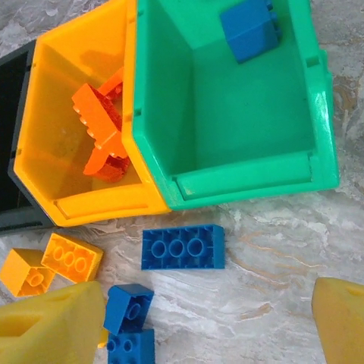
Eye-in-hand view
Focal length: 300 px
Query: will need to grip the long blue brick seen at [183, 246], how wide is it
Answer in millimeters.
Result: Looks like 31 mm.
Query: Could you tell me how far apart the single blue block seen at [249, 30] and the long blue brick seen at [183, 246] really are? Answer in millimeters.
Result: Around 178 mm, point to point.
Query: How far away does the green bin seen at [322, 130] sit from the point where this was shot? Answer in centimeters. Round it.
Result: Roughly 16 cm from the viewpoint.
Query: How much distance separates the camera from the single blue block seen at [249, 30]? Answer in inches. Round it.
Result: The camera is 9 in from the single blue block seen at [249, 30].
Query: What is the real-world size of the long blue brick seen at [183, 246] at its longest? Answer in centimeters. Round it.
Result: Best guess, 7 cm.
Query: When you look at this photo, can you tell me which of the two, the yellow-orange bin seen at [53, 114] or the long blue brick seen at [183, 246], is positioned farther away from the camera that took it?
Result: The yellow-orange bin is further away.
